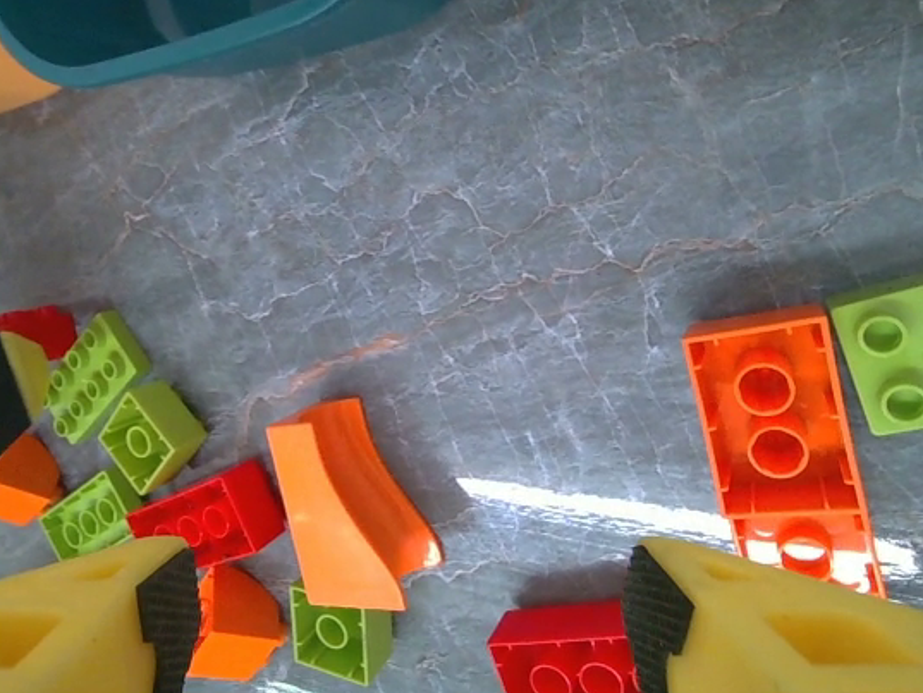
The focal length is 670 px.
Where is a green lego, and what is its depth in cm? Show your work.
Location: (341, 642)
Edges: (292, 620), (388, 653)
Apparent span = sqrt((388 - 292)^2 + (653 - 620)^2) = 102 px
Real span: about 3.7 cm
Distance from the camera = focal length * real span / apparent span = 670 * 3.7 / 102 = 24.3 cm
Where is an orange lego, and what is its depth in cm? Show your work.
Location: (360, 533)
Edges: (332, 400), (383, 609)
Apparent span = sqrt((383 - 332)^2 + (609 - 400)^2) = 215 px
Real span: about 7.0 cm
Distance from the camera = focal length * real span / apparent span = 670 * 7.0 / 215 = 21.8 cm
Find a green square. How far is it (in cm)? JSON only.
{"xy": [891, 327], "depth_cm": 14.9}
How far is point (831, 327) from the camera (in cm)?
16.1
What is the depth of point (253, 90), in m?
0.241
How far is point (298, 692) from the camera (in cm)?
28.2
